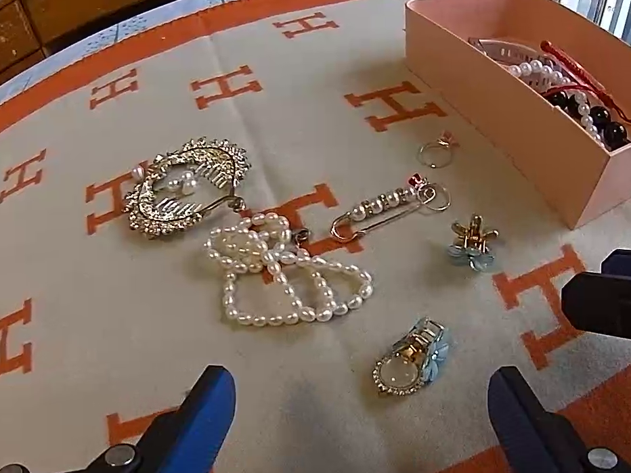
> Which way, right or left, should you tell someone standing in front of the camera and facing it to turn so the blue flower clip is straight ahead?
left
> When adding a border on one side to centre the blue flower clip, which side gets the border, left or right?
right
